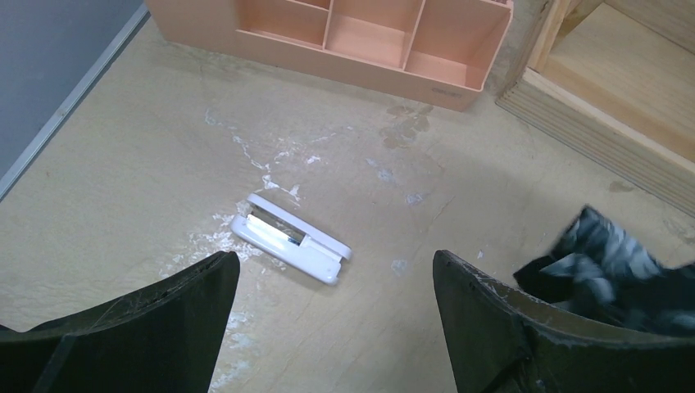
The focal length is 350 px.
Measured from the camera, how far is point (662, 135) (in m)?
0.421

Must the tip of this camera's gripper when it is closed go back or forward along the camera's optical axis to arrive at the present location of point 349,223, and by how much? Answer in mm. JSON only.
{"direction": "forward", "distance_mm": 191}

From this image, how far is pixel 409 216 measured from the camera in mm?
350

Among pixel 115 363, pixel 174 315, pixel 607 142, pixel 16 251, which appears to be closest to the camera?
pixel 115 363

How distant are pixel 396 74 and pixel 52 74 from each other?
1.058ft

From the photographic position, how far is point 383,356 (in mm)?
316

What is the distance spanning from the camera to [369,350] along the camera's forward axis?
315 millimetres

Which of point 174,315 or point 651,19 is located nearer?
point 174,315

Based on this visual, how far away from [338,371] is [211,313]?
222mm

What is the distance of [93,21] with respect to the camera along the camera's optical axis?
34.6cm

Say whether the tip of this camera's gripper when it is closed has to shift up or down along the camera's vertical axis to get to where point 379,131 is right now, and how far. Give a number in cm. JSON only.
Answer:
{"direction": "up", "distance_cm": 9.6}

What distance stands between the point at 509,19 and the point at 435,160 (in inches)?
5.71

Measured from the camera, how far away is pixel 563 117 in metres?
0.366

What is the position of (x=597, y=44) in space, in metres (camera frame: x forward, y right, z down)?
(0.440, 0.310, -0.197)

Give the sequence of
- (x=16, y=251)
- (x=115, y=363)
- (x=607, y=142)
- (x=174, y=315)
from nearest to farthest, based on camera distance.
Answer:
(x=115, y=363) < (x=174, y=315) < (x=16, y=251) < (x=607, y=142)

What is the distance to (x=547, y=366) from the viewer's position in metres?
0.063

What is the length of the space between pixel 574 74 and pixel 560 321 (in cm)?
45.1

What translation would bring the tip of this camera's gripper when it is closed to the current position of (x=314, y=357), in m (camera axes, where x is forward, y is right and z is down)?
(0.158, -0.026, 0.113)

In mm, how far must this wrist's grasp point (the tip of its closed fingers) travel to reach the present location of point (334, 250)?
157

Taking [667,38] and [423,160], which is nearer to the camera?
[423,160]

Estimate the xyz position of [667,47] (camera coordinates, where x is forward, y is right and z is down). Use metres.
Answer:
(0.457, 0.412, -0.199)

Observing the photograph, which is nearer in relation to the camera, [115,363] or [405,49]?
[115,363]

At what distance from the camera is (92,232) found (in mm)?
302

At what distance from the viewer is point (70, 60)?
0.333 meters

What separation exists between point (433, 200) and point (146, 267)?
27.4 centimetres

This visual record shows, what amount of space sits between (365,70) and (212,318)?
0.288 meters

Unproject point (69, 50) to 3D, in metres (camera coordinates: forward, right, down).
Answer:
(0.329, -0.268, -0.141)
